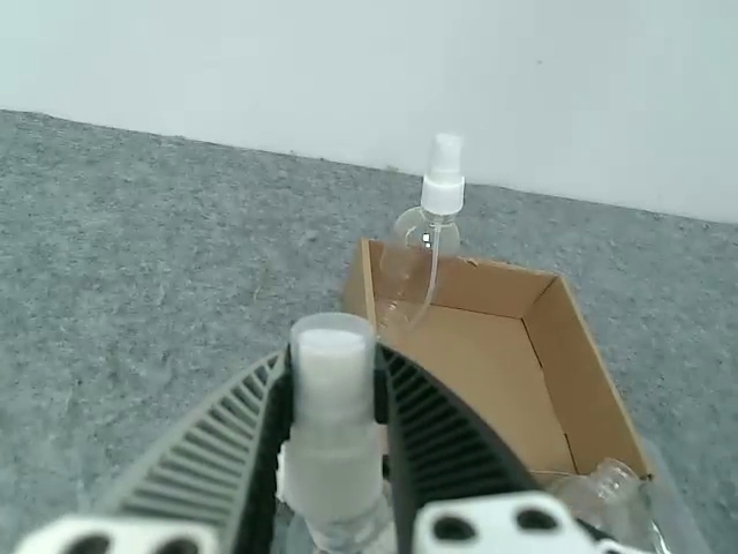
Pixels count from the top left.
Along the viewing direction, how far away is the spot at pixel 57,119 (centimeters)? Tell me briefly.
Measured from the camera, the spot at pixel 57,119 is 51.4 centimeters away.
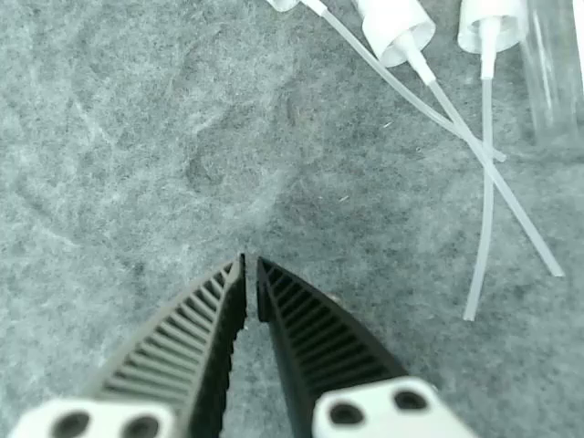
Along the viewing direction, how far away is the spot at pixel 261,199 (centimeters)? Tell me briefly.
Measured from the camera, the spot at pixel 261,199 is 14.4 centimeters away.
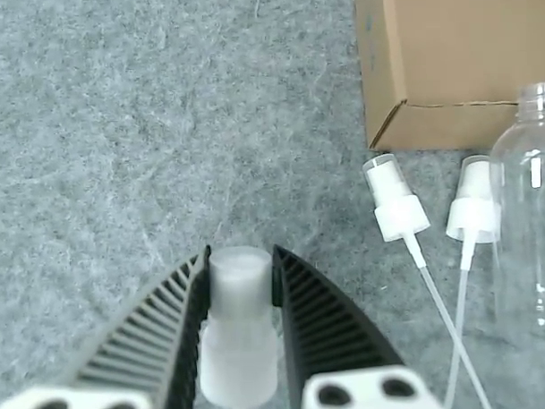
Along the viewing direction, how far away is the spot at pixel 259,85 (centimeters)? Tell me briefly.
Measured from the camera, the spot at pixel 259,85 is 21.3 centimeters away.
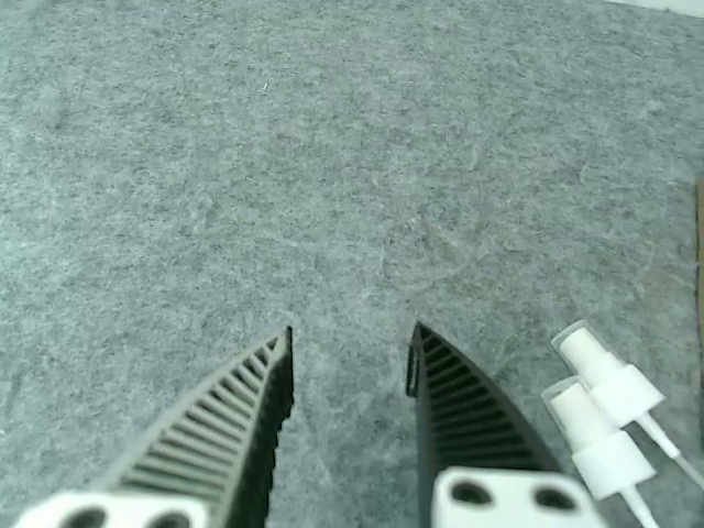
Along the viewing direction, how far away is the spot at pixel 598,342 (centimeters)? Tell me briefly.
Measured from the camera, the spot at pixel 598,342 is 17.9 centimeters away.
